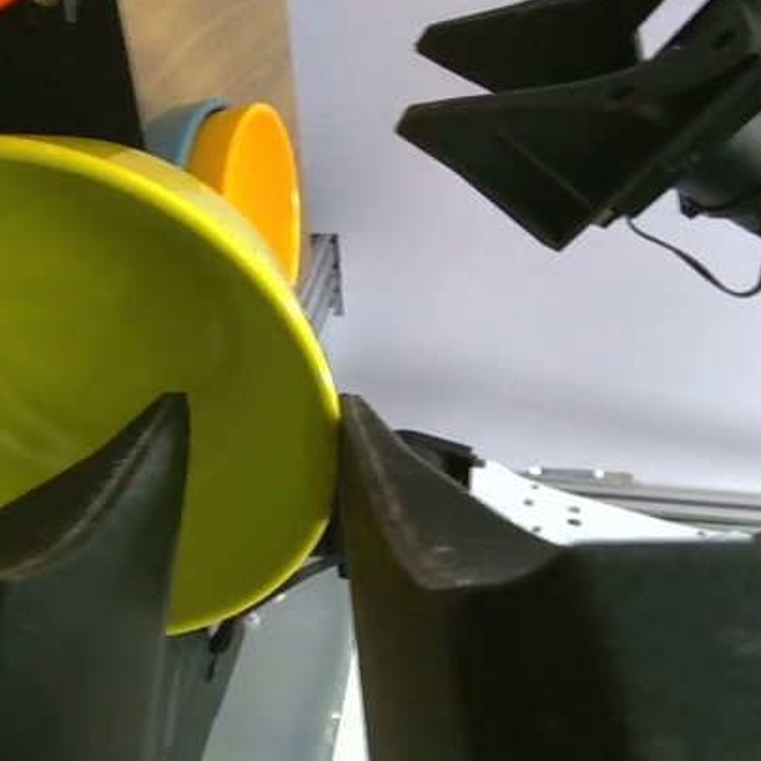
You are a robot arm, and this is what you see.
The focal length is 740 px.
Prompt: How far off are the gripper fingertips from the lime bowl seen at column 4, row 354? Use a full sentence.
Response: The gap from the gripper tips to the lime bowl seen at column 4, row 354 is around 2.5 inches.

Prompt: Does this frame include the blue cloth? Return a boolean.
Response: False

